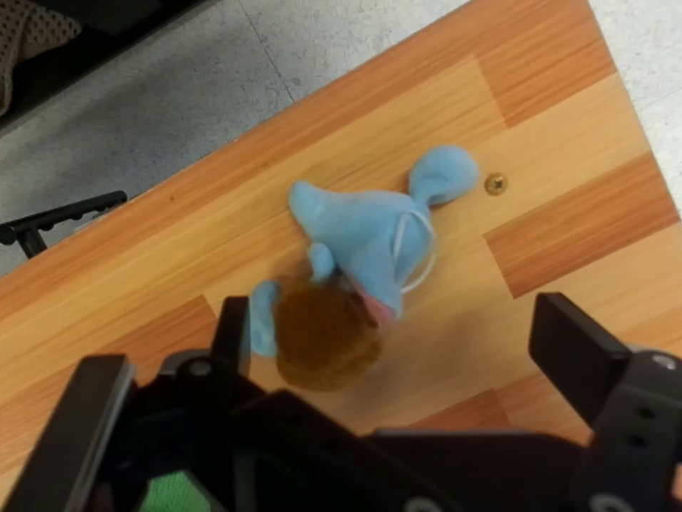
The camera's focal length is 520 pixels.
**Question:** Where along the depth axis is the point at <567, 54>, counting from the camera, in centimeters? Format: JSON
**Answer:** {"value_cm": 18.6}

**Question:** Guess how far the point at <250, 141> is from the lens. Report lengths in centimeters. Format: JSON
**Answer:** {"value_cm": 19.6}

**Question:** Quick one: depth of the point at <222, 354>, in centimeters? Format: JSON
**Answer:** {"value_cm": 12.4}

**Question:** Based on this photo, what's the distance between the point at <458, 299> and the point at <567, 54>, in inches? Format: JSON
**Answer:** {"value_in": 3.7}

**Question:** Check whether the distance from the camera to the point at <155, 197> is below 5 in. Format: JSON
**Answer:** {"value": false}

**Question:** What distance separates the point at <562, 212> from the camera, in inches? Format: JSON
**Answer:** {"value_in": 7.8}

